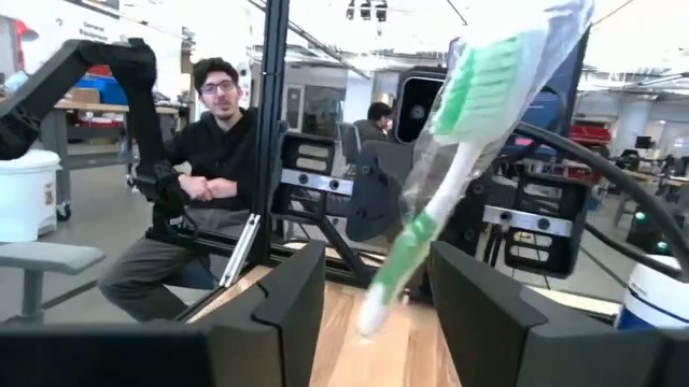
Prompt: If this picture were rotated 180 degrees, would the blue white-capped plastic bottle seen at <654, 307> end up to the left or right of the plastic-wrapped green toothbrush seen at <484, 97>?
Response: left

Prompt: A mislabeled point sits on the plastic-wrapped green toothbrush seen at <484, 97> although it was supposed to mark the blue white-capped plastic bottle seen at <654, 307>. Is the mistake an offset to the right or left?
Response: left

Prompt: In a Cartesian frame with y pointing up over the image, would subtracting the y of the blue white-capped plastic bottle seen at <654, 307> from the y of the plastic-wrapped green toothbrush seen at <484, 97> give a negative or positive number?
Response: positive

Prompt: To make the blue white-capped plastic bottle seen at <654, 307> as far from the camera as the plastic-wrapped green toothbrush seen at <484, 97>, which way would the blue white-capped plastic bottle seen at <654, 307> need to move, toward the camera or away from the camera?
Response: toward the camera

